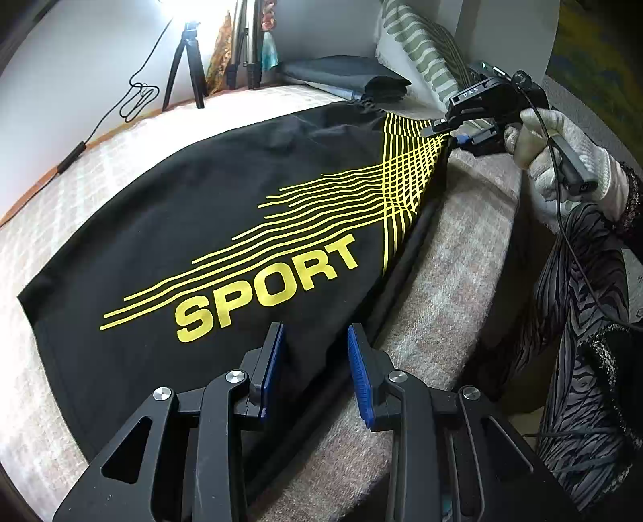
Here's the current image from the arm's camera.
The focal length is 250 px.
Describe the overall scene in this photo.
A black garment with yellow lettering and lines is spread on a pale, textured cover, with black gripper jaws in the foreground. On the right, a person in a white glove holds a black handheld device with a cable over the garment's corner. A small black tripod and a dark folded item sit at the far side.

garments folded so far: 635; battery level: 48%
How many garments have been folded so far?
So far, 635 garments have been folded.

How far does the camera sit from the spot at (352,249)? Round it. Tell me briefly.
That's 16 cm.

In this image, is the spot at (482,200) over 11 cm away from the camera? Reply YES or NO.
YES

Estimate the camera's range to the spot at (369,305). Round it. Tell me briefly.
The depth is 14 cm.

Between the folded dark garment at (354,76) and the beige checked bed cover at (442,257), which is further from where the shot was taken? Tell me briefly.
The folded dark garment is the farther one.

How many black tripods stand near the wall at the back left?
There is one black tripod.

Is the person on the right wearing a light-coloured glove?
Yes, the person's hand is in a white glove.

